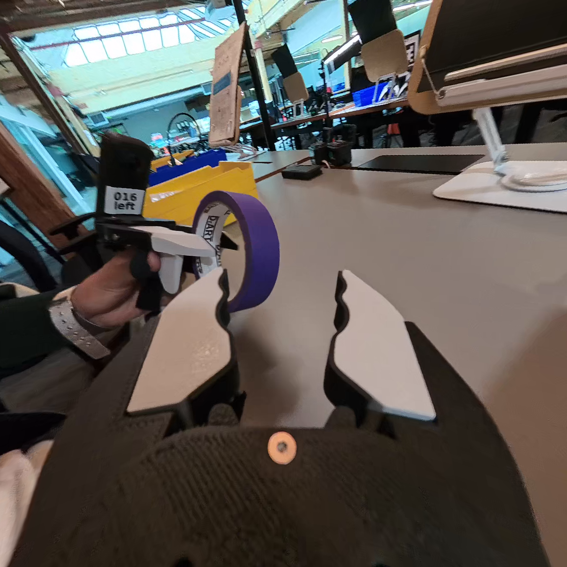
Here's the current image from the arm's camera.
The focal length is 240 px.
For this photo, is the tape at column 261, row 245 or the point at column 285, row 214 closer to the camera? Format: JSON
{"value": "tape at column 261, row 245"}
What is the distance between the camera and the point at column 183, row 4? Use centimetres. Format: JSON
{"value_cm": 439.3}
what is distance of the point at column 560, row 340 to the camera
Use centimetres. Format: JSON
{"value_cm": 17.3}
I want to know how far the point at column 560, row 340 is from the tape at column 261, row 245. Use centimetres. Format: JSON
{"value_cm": 22.7}
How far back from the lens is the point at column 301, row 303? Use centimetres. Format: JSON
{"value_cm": 27.6}
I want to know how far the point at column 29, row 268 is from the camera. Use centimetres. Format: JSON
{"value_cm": 83.3}
